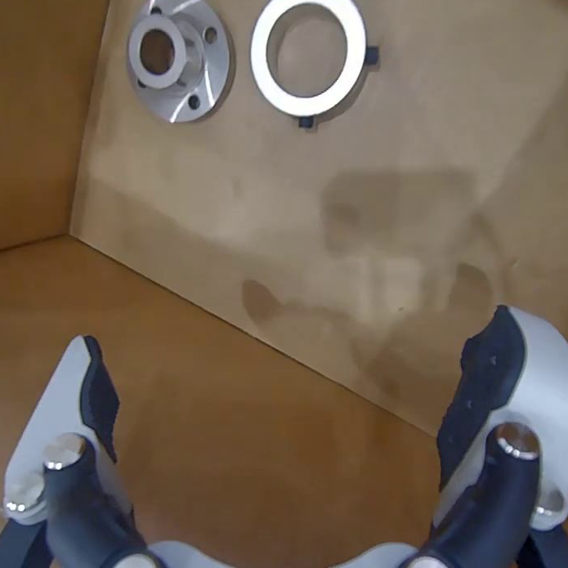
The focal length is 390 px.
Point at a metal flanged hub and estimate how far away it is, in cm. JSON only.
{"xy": [177, 52], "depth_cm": 16.8}
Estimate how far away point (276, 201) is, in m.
0.20
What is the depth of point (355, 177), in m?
0.19
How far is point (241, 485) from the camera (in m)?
0.16
